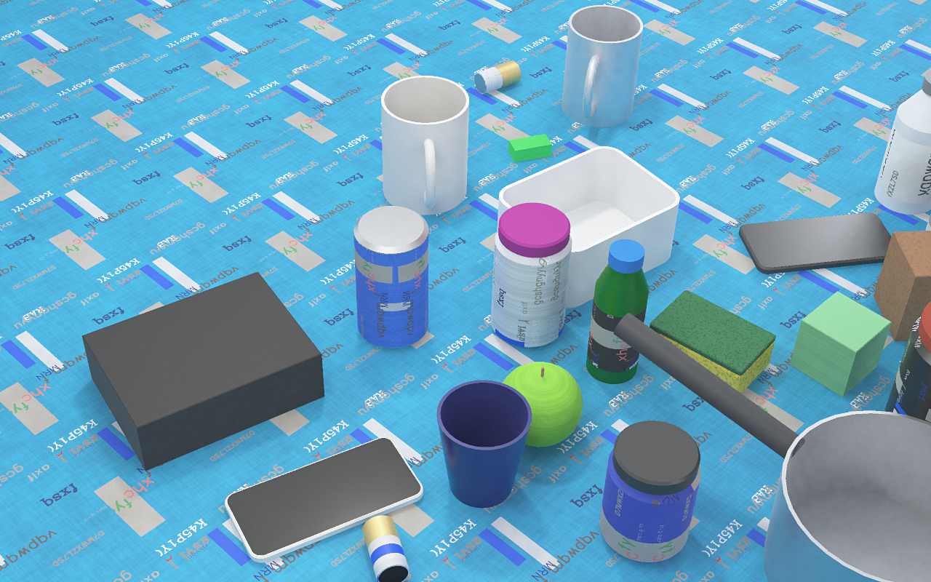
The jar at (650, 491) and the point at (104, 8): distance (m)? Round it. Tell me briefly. About 1.0 m apart.
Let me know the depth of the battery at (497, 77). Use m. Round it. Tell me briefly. Depth: 1.5 m.
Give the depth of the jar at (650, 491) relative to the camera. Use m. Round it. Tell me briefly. About 1.0 m from the camera.
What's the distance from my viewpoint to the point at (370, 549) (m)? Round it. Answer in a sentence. I'd say 1.0 m.
